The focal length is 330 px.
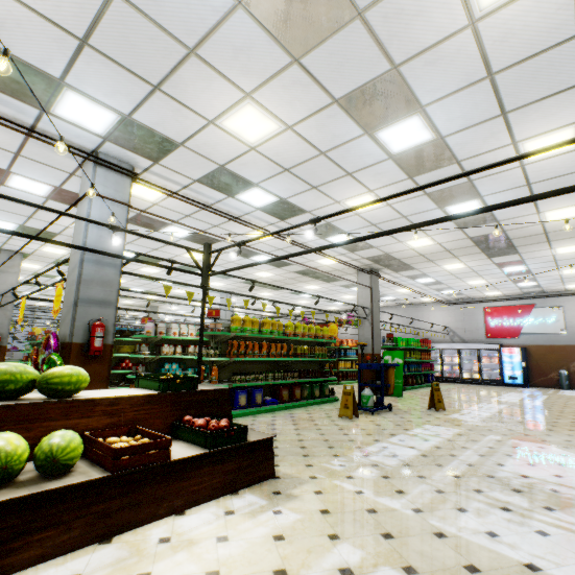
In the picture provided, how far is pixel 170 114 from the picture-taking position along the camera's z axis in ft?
17.0

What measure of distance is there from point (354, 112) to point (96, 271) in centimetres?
500

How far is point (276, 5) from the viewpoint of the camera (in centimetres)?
354

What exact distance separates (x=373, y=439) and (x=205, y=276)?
4.22 metres

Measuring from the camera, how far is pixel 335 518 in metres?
2.95

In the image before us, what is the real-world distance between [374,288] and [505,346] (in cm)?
1060

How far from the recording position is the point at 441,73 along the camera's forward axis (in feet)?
14.0

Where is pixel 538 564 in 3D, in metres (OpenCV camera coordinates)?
(1.80, 1.97, 2.29)

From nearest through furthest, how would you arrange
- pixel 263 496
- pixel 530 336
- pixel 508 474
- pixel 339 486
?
1. pixel 263 496
2. pixel 339 486
3. pixel 508 474
4. pixel 530 336

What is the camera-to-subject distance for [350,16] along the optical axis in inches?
142

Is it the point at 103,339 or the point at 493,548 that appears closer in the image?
the point at 493,548

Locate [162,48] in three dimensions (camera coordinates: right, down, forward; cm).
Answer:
(-149, -285, 409)

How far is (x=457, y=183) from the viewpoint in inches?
271

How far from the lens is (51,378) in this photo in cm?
326

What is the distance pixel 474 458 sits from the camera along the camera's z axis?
15.6 ft

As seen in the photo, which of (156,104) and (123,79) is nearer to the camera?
(123,79)

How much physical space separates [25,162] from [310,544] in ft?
26.2

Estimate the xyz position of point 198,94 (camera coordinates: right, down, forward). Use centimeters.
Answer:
(-124, -270, 478)

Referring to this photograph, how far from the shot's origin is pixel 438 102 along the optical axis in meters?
4.75

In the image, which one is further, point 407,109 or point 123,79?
point 407,109

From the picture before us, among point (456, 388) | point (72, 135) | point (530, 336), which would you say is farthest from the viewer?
point (530, 336)

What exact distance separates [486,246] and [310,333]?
6.38 m

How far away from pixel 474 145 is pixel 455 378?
55.2 feet
